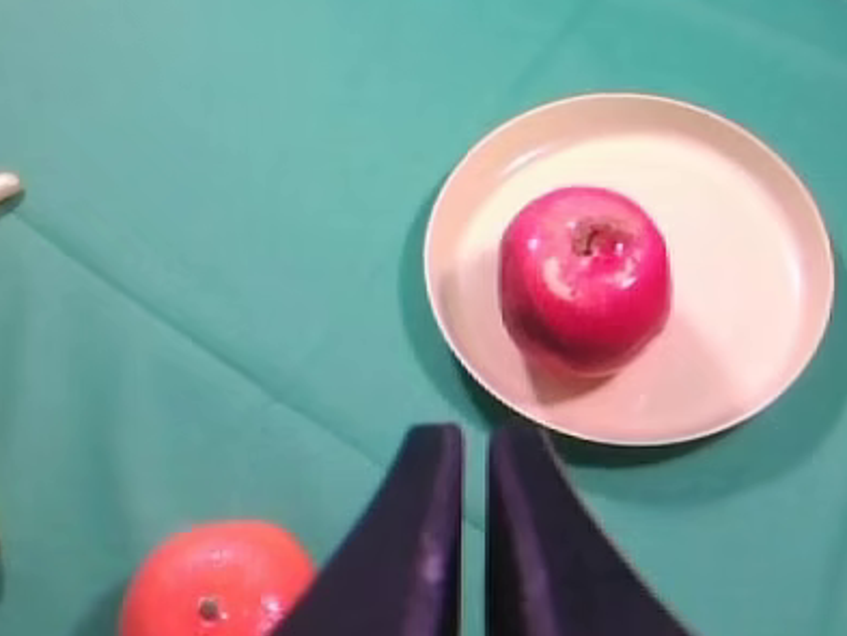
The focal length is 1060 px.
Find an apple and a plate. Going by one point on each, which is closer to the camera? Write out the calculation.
Apple: pixel (585, 285), depth ≈ 42.4 cm
Plate: pixel (738, 220), depth ≈ 51.6 cm
Comparison: 42.4 < 51.6
Answer: apple
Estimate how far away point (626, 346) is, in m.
0.44
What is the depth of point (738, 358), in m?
0.48
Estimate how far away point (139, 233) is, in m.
0.53
